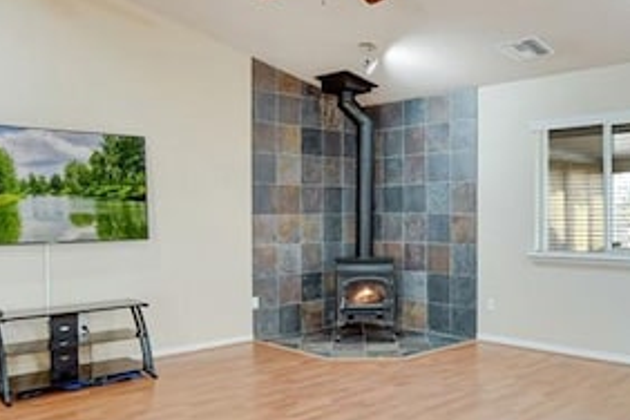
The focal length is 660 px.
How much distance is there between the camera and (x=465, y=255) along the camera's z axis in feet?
21.7

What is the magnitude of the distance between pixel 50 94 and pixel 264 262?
253 centimetres

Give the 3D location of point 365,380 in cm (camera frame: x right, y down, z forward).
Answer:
(39, 130, 500)

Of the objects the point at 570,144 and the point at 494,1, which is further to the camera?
the point at 570,144

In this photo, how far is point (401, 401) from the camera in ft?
14.6

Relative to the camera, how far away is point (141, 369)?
525cm

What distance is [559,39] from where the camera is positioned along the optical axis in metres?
5.13

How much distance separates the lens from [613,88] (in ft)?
18.1

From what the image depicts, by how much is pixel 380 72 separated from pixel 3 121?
11.0ft

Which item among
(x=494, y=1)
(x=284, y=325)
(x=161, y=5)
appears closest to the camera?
(x=494, y=1)

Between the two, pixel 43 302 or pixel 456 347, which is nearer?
pixel 43 302

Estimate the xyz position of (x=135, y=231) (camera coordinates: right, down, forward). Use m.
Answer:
(-1.50, 0.18, 5.62)

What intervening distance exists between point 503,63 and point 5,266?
4.37 m

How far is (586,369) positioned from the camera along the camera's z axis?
5.21 m

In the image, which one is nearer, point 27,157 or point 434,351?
point 27,157

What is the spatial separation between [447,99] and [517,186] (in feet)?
3.94

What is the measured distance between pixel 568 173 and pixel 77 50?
433cm

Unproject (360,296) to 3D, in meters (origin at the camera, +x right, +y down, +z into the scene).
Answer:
(0.46, 0.84, 6.44)

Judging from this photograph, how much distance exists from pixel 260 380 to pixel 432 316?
250 cm

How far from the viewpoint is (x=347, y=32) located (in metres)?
5.59

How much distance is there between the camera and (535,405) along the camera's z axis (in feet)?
14.0

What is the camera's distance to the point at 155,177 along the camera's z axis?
585 cm

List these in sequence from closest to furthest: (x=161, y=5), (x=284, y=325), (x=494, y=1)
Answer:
(x=494, y=1), (x=161, y=5), (x=284, y=325)
